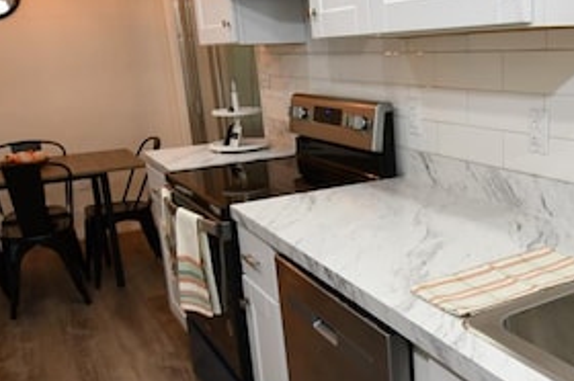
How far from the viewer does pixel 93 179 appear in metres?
4.06

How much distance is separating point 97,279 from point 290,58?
1931 mm

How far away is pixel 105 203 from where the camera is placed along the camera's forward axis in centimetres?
412

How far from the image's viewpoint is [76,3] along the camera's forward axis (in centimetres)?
511

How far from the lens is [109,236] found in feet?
13.8

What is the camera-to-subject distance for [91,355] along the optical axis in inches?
129

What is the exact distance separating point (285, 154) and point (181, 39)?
2.35m

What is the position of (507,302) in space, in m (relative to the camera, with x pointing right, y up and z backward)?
(0.39, -0.20, -1.12)

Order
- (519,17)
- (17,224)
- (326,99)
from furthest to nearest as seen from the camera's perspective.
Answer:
1. (17,224)
2. (326,99)
3. (519,17)

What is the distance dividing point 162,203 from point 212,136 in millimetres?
2058

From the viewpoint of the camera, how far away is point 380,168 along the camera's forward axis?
223cm

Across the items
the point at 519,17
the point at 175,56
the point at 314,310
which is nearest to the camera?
the point at 519,17

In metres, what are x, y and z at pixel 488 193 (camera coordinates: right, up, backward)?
(0.57, -0.01, -1.80)

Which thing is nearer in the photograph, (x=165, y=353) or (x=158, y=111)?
(x=165, y=353)

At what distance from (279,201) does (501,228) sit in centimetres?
71

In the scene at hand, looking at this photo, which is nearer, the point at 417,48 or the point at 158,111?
the point at 417,48

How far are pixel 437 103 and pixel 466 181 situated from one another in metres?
0.27

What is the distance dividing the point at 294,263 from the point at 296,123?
47.2 inches

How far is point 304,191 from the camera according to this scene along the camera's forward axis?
218 centimetres

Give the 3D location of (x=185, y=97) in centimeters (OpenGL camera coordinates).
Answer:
(-71, 68, -509)

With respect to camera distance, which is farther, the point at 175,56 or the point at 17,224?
the point at 175,56

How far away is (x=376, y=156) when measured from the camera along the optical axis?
2.24 m

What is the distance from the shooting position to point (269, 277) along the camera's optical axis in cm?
184
